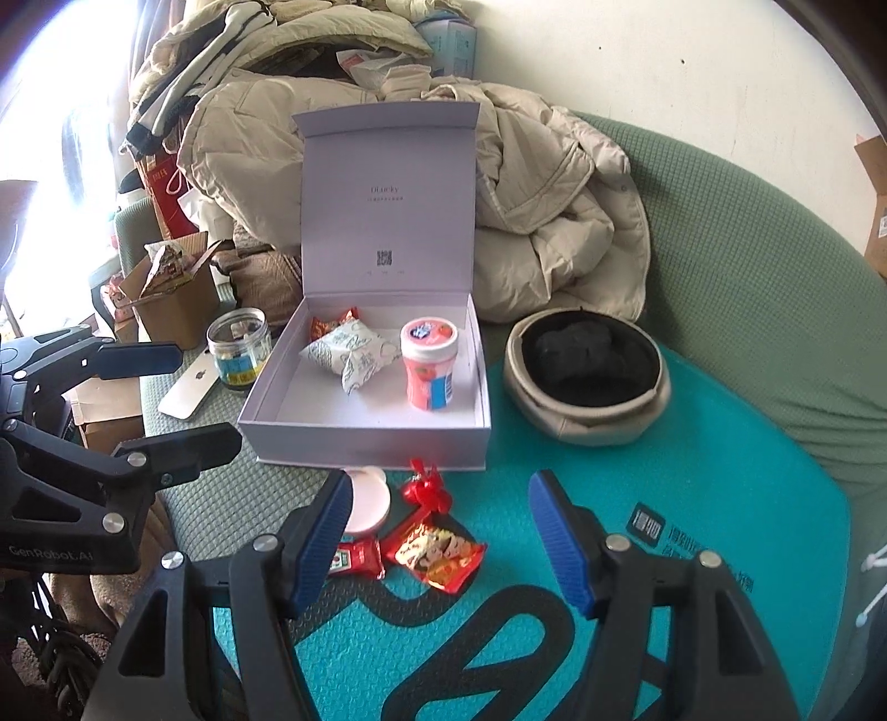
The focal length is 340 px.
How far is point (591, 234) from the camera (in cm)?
40.2
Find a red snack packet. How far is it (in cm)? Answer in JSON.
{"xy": [436, 552], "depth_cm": 22.7}
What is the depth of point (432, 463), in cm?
29.6
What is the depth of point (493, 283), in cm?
42.8
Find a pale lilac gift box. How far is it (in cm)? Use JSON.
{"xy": [366, 433], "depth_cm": 26.8}
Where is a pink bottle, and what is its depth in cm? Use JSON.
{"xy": [430, 364], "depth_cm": 30.2}
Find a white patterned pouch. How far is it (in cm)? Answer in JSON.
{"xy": [350, 355], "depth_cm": 34.1}
